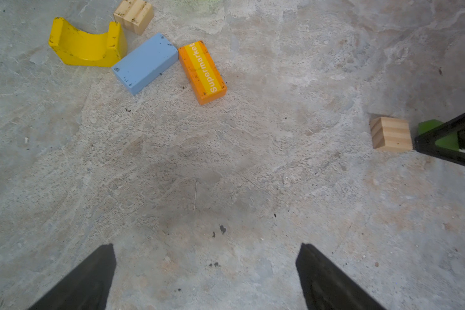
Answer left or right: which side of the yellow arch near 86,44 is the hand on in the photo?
Right
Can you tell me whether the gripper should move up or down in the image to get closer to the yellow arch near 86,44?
Up
